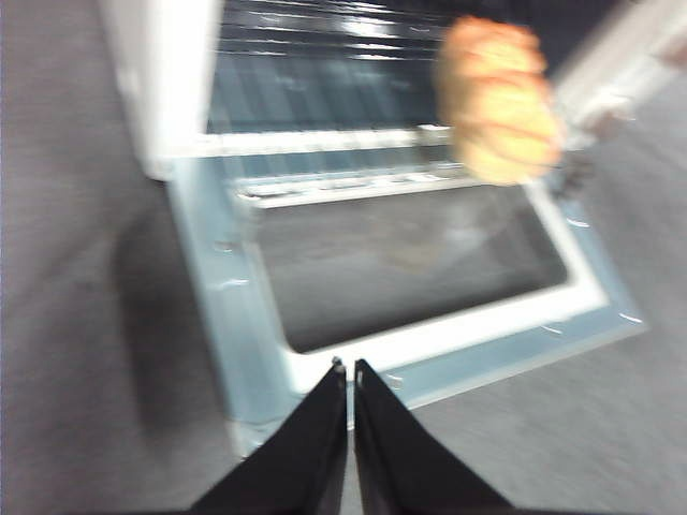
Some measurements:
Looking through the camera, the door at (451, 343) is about 280 millimetres away.
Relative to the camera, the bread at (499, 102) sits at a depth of 279 millimetres.
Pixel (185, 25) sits 190 millimetres from the camera.
